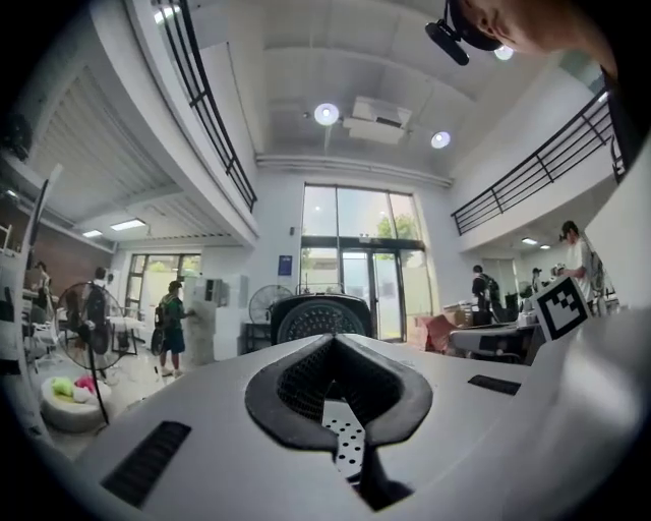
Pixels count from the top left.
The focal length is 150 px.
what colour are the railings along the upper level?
black

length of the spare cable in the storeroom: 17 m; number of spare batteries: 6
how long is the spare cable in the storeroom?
17 m

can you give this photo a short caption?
a wide fisheye view of a bright, high-ceilinged room with people standing around and tall glass doors at the back.

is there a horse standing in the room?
no, there's no horse

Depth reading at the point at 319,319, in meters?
0.38 meters

